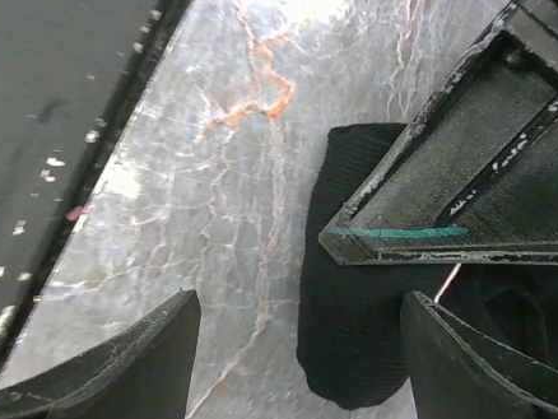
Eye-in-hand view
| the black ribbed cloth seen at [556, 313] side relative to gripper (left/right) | right |
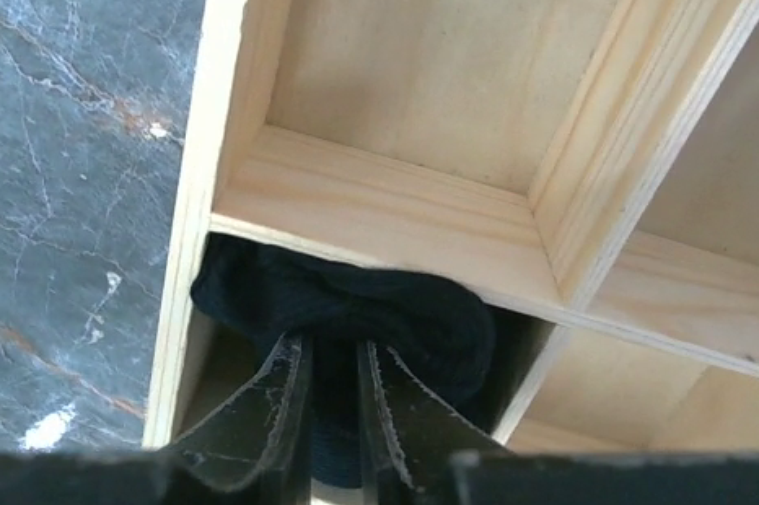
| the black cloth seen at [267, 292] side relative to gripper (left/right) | left |
